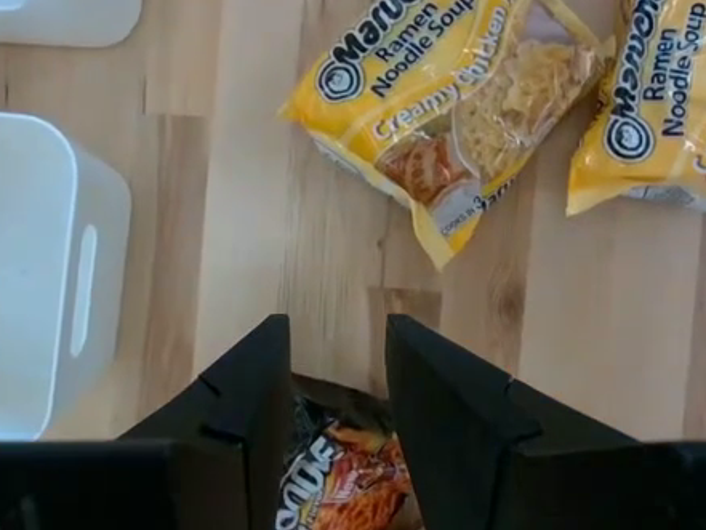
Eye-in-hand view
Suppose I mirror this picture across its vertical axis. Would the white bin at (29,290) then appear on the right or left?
right
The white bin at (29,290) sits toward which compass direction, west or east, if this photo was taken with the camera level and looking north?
west
